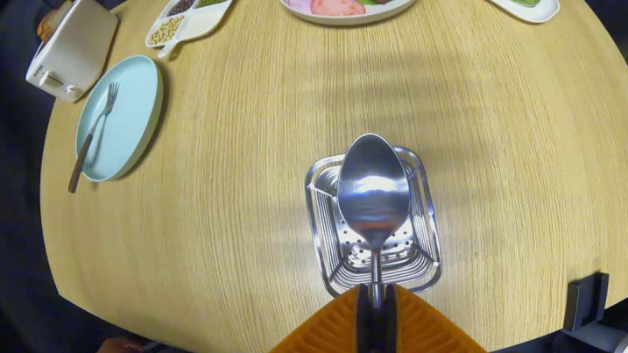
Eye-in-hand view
* **farther from viewpoint the light wood-grain table @ (x=511, y=135) vs pixel (x=220, y=107):** pixel (x=220, y=107)
* **greater camera distance (pixel (x=170, y=21), pixel (x=317, y=218)):** pixel (x=170, y=21)
* **depth to pixel (x=243, y=227) (centimetres):** 29.9
* **distance pixel (x=286, y=255) to the light wood-grain table @ (x=511, y=135) (centimetres):** 27.4
* **lens-to-pixel (x=286, y=255) distance (centimetres):** 28.4
* **camera-to-pixel (x=564, y=41) distance (centimetres):** 23.8
* **depth of pixel (x=293, y=299) (centimetres):** 27.6
